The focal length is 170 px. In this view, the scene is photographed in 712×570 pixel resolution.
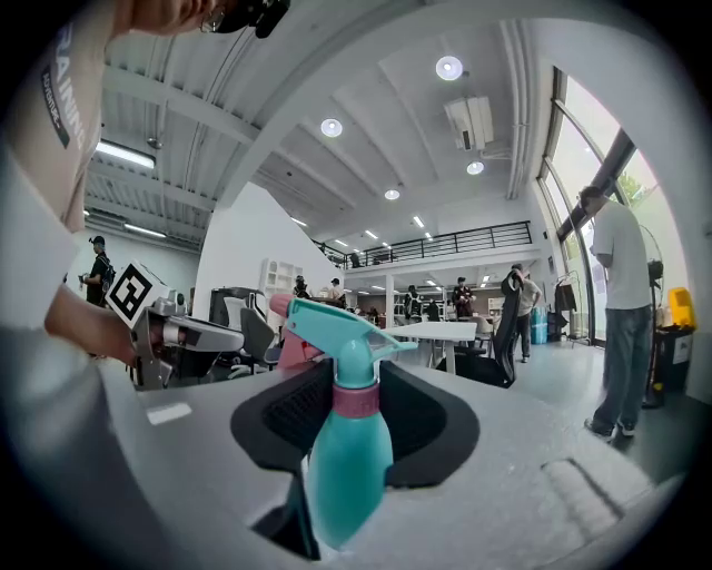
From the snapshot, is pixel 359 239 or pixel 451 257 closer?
pixel 451 257

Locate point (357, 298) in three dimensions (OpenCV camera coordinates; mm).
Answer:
(79, 855, 8119)

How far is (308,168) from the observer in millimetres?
5219

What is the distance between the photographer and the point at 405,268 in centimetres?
596.7

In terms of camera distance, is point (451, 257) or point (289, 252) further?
point (451, 257)

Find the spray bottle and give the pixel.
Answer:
(347, 457)

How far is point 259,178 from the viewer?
5.30 m

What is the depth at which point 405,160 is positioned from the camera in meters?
4.86

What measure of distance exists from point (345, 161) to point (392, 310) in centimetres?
541.1

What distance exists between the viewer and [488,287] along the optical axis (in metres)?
6.09

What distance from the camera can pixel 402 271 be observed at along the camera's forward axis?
6025 millimetres

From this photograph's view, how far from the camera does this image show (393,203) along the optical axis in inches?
260.23

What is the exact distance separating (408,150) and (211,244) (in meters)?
5.79

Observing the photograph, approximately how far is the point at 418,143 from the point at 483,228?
11.173ft

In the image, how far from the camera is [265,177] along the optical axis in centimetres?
529.9

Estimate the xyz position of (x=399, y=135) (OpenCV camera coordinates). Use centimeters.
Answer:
(129.0, -429.4, 395.9)

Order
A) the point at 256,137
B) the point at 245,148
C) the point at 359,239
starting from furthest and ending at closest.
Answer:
the point at 359,239 > the point at 245,148 > the point at 256,137

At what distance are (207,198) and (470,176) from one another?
7.37 metres
